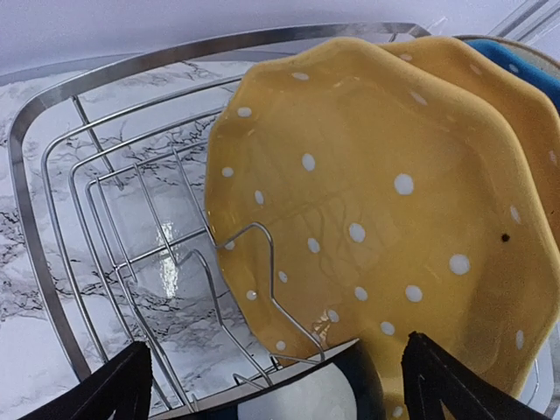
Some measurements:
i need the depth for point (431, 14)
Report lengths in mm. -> The depth is 259 mm.
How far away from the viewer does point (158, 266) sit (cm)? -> Approximately 21.1 cm.
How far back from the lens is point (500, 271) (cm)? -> Its depth is about 7.6 cm.
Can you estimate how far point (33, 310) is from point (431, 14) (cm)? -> Estimated: 47.7 cm.
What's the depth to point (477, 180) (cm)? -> Depth: 7.6 cm.
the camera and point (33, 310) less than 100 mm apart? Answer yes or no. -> No.
